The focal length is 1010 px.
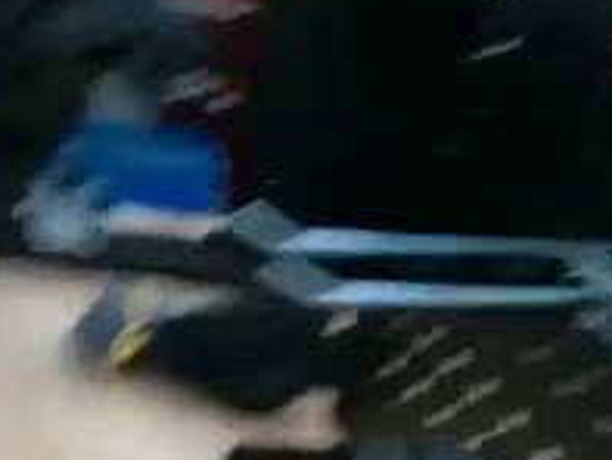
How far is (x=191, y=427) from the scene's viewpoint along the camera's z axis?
1.767 ft

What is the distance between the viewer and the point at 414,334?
0.438 metres

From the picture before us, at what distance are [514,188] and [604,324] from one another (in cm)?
6.8

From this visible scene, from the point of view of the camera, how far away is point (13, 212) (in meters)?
0.741

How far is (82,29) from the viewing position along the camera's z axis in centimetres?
53.6

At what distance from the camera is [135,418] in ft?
1.765

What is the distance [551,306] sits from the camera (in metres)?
0.326

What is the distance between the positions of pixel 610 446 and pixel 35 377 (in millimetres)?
354

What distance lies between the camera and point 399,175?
0.395 m

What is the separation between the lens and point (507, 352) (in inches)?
14.28

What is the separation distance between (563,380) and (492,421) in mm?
45

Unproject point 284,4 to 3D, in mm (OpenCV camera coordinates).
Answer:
(-8, -84, 385)

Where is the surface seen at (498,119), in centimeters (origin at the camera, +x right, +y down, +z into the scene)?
(7.1, -4.0, 37.2)

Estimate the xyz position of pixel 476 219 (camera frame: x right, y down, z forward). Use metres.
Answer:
(0.064, -0.003, 0.375)

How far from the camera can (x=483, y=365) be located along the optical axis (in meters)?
0.378
